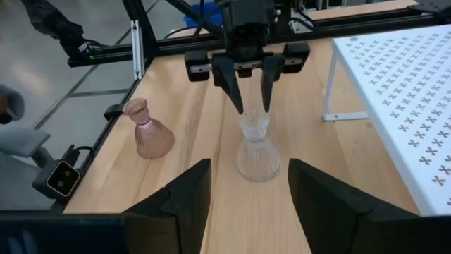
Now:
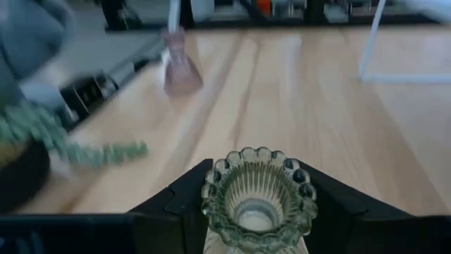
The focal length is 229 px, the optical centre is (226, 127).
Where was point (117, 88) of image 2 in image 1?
[91, 153]
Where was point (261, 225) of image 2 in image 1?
out of view
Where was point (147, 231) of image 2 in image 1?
on the gripper
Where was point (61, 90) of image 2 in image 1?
[33, 184]
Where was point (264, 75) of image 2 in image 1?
[233, 120]
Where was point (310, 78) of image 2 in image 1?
[276, 122]
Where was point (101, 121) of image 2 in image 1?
[80, 202]
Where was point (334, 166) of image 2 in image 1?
[296, 243]
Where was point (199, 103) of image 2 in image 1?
[171, 168]
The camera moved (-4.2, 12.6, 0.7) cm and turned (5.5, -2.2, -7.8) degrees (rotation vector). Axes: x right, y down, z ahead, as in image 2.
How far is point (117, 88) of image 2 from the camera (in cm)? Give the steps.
Match in image 1: (91, 153)
Lens distortion: small
Without the rotation = (91, 153) rotated by (-5.5, 2.2, 7.8) degrees = (97, 157)
Shift in y = 157 - 88 = 69 px
Pixels from centre = 157 - 127 = 30 px
Depth = (focal length * move down - pixels from centre * move ahead) / shift = (229 * 12.6 - 30 * 0.7) / 69 = (2885.4 - 21) / 69 = 2864.4 / 69 = 41.5 cm
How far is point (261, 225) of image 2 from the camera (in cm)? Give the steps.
Match in image 1: out of view, so can't triangulate
Depth ~ 7.5 cm
